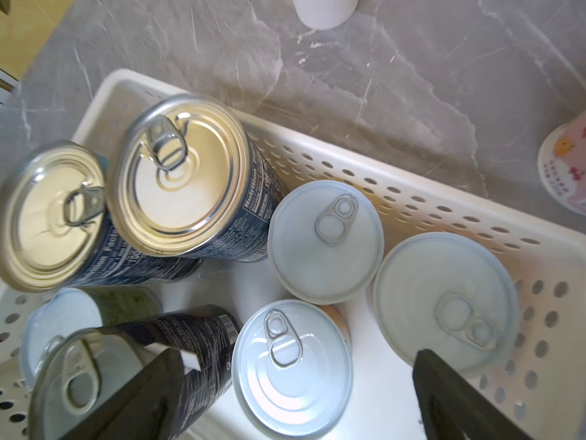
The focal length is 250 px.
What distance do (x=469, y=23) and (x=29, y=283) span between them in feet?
1.273

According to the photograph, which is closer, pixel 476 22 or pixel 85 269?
pixel 85 269

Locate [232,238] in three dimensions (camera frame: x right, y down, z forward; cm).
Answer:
(-3.4, 1.0, 13.8)

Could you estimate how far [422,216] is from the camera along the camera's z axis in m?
0.164

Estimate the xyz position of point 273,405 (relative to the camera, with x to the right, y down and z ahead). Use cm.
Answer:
(-1.2, 10.5, 15.0)

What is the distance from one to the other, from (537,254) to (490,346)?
0.173ft

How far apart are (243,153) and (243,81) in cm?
18.2

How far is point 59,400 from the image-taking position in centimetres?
12.3

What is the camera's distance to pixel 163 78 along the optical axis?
0.295 metres

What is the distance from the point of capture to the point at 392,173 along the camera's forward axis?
138 mm

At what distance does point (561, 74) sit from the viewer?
0.689ft

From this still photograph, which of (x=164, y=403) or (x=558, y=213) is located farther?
(x=558, y=213)

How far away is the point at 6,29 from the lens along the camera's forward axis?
1.172 ft

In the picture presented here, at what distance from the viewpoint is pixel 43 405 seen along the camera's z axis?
124mm

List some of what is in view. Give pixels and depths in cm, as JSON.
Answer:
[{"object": "short white-lidded can", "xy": [292, 366], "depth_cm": 15.1}]

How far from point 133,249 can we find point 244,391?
4.33 inches

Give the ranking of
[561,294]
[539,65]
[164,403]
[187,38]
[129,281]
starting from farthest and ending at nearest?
[187,38]
[539,65]
[129,281]
[561,294]
[164,403]

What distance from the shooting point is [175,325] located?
0.527ft
